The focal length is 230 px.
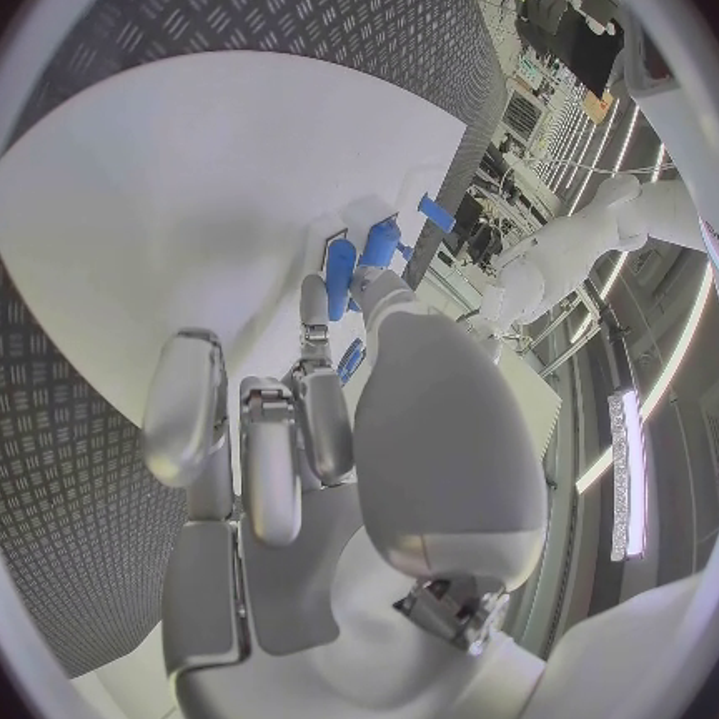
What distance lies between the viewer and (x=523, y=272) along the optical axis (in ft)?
1.03

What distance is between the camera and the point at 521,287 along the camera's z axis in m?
0.32

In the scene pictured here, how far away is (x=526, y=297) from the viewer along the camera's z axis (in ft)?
1.03

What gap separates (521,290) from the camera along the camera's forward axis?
1.037 feet

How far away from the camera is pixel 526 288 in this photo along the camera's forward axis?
31.1 centimetres
